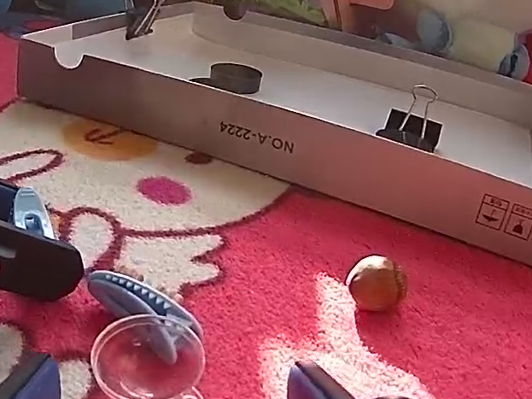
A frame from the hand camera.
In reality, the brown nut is 0.8 inches wide.
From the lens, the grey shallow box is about 11.5 inches away.
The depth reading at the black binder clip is 14.2 inches.
